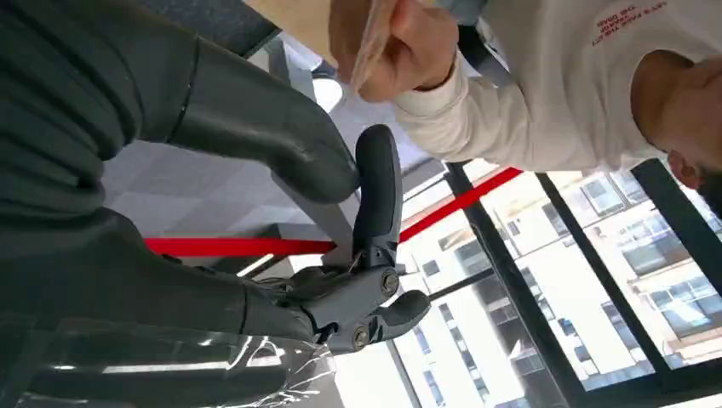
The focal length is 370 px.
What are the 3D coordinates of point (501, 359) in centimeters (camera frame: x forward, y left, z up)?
(328.6, -125.7, -137.1)

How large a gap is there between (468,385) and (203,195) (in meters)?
2.86

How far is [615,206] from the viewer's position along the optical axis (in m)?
2.90

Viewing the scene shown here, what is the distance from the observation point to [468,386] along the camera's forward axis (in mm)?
3404

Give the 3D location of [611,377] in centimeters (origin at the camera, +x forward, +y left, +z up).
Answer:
(273.0, -187.2, -128.5)

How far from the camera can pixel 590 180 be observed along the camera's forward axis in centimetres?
303.8

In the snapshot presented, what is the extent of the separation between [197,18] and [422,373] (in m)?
3.54

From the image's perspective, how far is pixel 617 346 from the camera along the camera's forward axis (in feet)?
9.01

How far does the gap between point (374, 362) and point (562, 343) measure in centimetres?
164.8

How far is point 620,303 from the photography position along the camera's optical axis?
2.78 m

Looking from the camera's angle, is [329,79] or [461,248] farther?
[461,248]

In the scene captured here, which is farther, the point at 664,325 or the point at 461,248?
the point at 461,248

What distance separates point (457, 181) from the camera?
3.71 metres

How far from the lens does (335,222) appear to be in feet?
4.15

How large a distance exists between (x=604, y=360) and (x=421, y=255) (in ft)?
5.87

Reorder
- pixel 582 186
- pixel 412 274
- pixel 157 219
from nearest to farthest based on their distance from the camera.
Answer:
pixel 157 219
pixel 582 186
pixel 412 274

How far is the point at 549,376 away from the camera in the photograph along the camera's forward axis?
3.04m

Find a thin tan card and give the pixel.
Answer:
[369,47]
